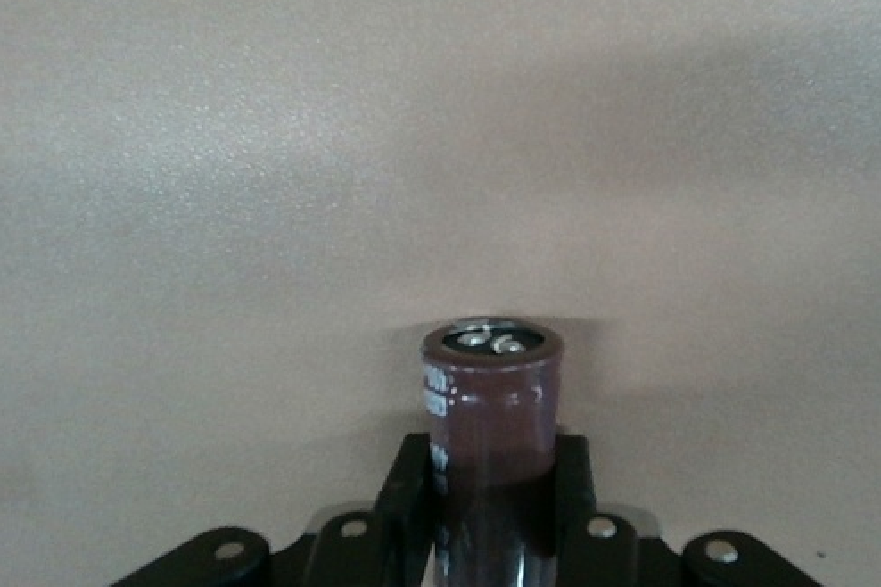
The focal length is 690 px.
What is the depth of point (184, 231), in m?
0.16
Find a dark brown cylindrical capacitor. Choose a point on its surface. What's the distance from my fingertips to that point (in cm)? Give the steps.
Where the fingertips would meet: at (493, 499), depth ≈ 16.4 cm
Dark brown cylindrical capacitor: at (491, 445), depth ≈ 13.2 cm
Forward = object depth − fingertip depth = 13.2 − 16.4 = -3.2 cm
Right of the fingertips ≈ 0.2 cm
Down from the fingertips ≈ -2.3 cm
Total distance = √(forward² + right² + down²) = √((-3.2)² + 0.2² + (-2.3)²) = 3.9 cm
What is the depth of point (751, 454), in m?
0.16
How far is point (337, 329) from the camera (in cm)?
16.0
